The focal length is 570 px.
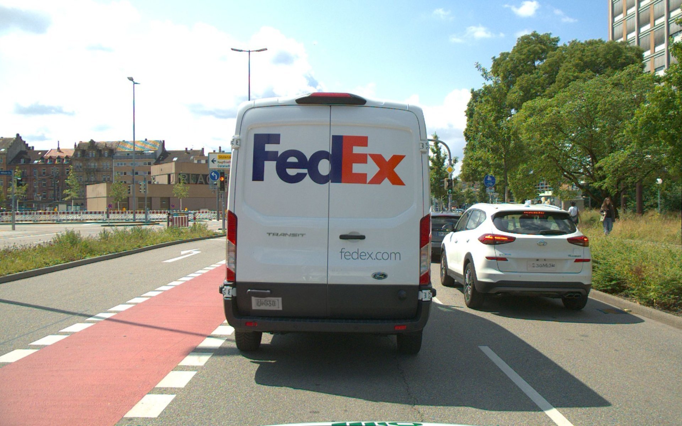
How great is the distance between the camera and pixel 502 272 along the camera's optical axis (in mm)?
8573

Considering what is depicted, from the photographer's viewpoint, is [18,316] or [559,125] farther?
[559,125]

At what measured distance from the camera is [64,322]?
24.8 feet

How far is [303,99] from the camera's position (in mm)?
5243

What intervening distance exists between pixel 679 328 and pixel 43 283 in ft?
36.0

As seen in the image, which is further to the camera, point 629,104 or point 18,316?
point 629,104

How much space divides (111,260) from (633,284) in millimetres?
12915

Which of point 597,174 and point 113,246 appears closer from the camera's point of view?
point 113,246

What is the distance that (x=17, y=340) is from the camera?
6487mm

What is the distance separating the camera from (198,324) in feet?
24.9

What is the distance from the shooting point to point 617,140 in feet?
91.7

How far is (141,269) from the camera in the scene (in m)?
13.9

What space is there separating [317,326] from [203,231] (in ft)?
75.0

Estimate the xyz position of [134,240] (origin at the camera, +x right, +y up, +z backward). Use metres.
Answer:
(-7.28, -1.01, -19.69)

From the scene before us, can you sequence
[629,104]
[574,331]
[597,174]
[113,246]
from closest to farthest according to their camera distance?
[574,331] → [113,246] → [629,104] → [597,174]

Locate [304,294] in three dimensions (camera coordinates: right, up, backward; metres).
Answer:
(-0.38, -0.75, -5.26)

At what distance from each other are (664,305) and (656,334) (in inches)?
73.0

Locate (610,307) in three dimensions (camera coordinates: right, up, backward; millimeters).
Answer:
(4360, -1534, -9461)

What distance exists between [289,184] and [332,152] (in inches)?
19.0

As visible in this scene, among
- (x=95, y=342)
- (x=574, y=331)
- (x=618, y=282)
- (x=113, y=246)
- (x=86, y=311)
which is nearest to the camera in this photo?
(x=95, y=342)

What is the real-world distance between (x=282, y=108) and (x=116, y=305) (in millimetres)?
5085

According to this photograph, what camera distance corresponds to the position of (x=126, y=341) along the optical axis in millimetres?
6464

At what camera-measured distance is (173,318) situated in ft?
26.0
